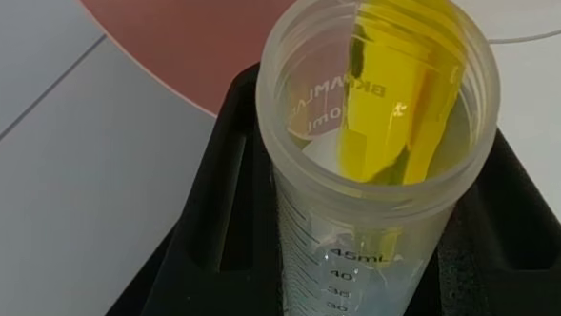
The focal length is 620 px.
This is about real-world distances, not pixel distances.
How far is point [6, 139] from point [104, 49]? about 9.1 cm
What is the distance between point [5, 3] and point [551, 51], measured point to point? about 27.7 cm
How far back from the lens is point [546, 170]? about 30.0 cm
Compute the depth difference, point [104, 49] minus point [551, 51]. about 19.8 cm
Does the camera see point [104, 236] from a shorter distance than point [5, 3]? Return a boolean. false
